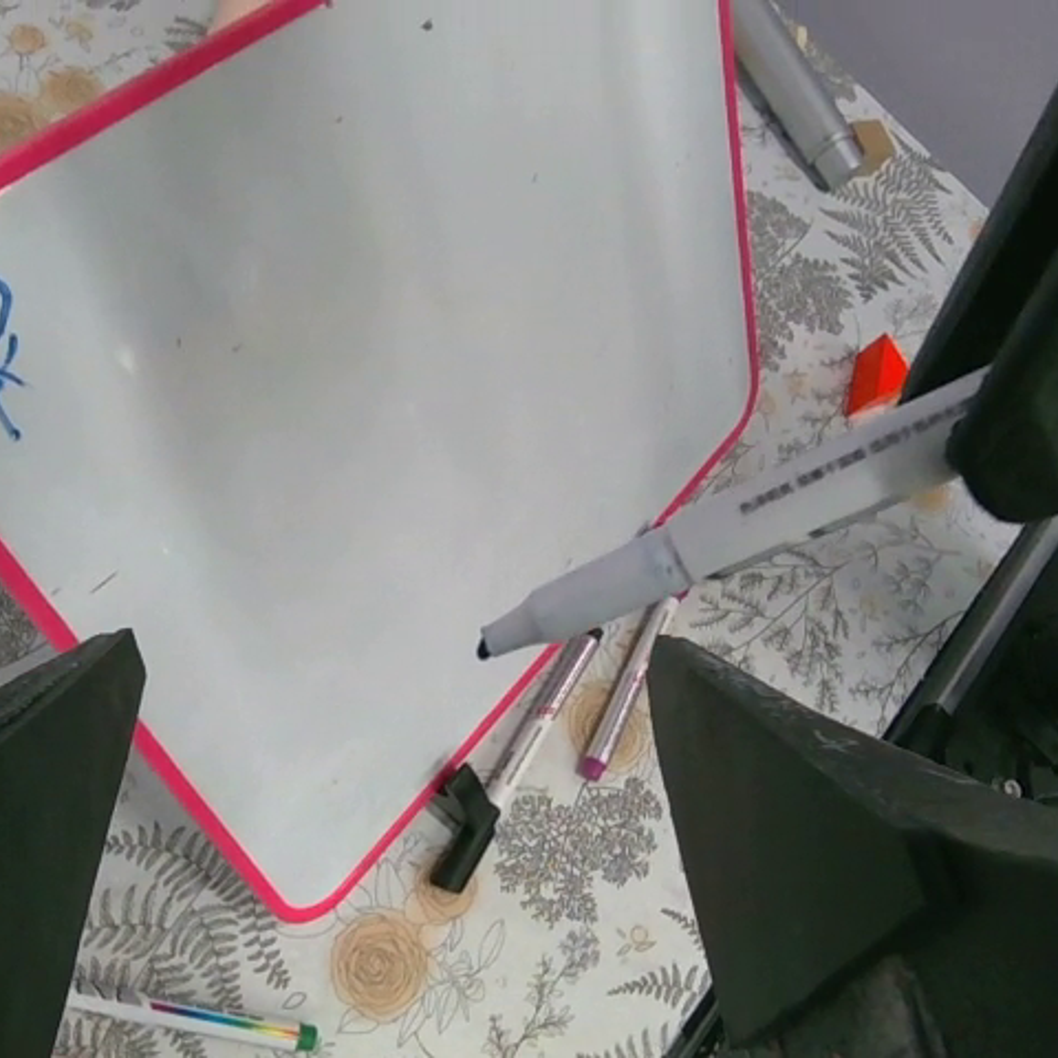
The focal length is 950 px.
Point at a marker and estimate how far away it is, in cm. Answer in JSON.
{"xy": [730, 532], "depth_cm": 11.4}
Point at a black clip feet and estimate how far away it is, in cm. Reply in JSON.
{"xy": [466, 805], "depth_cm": 38.7}
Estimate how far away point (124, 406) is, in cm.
24.3
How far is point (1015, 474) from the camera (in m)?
0.098
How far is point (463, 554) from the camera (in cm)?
36.0
